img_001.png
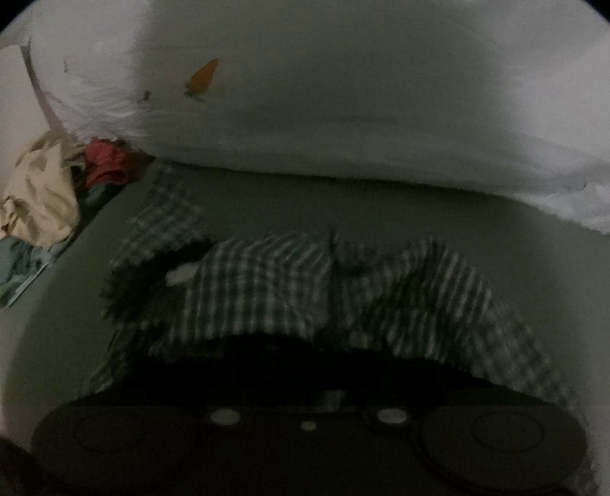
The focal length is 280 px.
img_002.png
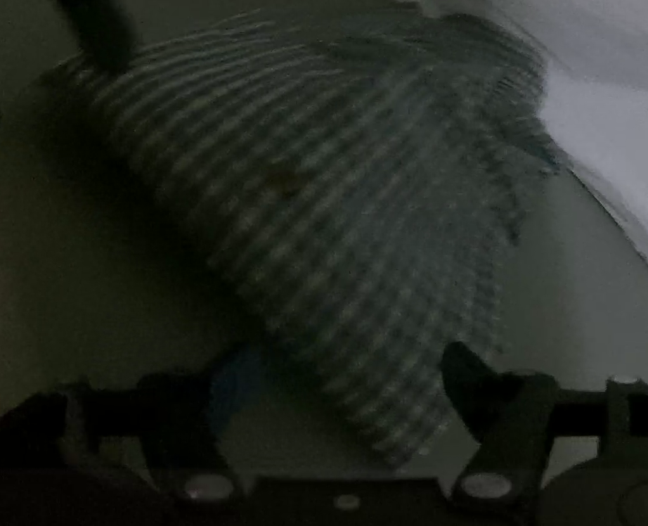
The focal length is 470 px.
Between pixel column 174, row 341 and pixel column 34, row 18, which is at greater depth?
pixel column 34, row 18
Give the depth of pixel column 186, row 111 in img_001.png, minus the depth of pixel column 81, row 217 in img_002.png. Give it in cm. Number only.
13.0
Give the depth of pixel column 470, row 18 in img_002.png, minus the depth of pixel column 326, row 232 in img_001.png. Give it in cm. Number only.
16.4
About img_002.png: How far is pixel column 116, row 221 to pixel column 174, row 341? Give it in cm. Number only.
5.0
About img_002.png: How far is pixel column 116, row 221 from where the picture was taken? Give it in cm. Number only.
16.1
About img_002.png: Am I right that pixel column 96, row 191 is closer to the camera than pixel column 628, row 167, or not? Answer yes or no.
yes
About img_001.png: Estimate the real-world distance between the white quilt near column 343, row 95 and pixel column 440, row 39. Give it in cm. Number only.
10.3
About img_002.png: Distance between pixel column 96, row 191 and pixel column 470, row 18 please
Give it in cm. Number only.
43.8
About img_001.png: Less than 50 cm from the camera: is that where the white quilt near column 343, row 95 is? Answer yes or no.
yes
